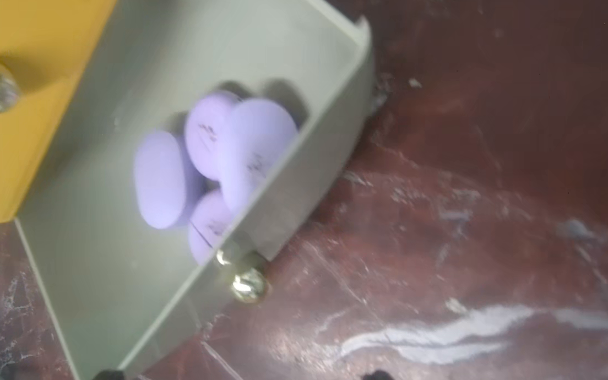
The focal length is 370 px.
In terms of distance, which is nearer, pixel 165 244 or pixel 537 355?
pixel 537 355

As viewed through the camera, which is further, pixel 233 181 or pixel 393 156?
pixel 393 156

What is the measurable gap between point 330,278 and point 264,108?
0.099m

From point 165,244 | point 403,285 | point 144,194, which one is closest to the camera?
point 403,285

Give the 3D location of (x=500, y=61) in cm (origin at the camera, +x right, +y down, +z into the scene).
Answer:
(8.4, -5.3, 18.0)

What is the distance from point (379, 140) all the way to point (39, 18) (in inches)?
6.81

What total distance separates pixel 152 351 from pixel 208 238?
0.062m

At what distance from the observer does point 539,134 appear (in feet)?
0.571

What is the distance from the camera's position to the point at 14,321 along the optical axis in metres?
0.421

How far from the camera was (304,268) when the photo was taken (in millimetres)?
227

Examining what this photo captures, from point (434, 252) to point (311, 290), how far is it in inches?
2.79

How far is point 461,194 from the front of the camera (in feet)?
0.617

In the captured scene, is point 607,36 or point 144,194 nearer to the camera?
point 607,36

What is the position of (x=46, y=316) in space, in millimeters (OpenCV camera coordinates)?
(-292, 135, 380)

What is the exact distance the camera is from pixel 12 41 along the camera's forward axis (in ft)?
0.476

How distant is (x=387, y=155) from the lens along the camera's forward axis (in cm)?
20.3

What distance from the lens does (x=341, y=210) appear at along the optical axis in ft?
0.705

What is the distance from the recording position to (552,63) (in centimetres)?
17.2

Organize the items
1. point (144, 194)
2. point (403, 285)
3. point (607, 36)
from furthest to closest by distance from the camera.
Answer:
point (144, 194) > point (403, 285) > point (607, 36)

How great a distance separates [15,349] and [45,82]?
1.383ft

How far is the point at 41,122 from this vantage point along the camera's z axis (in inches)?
7.16

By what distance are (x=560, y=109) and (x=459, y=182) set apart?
4.5 centimetres

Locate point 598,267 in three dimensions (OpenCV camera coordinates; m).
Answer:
(0.111, 0.028, 0.167)
